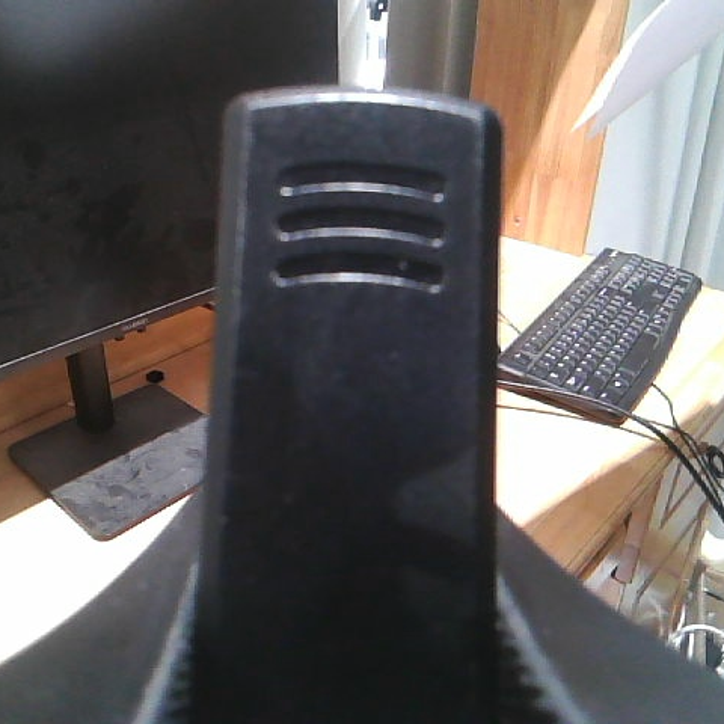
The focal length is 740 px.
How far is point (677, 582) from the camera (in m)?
1.134
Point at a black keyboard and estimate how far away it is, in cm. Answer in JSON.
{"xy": [604, 323], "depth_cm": 93.0}
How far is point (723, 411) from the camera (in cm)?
96.2
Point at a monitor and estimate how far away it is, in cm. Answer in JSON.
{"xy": [55, 198], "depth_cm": 56.6}
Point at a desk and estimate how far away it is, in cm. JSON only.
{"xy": [581, 483], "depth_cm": 69.8}
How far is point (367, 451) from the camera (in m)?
0.077
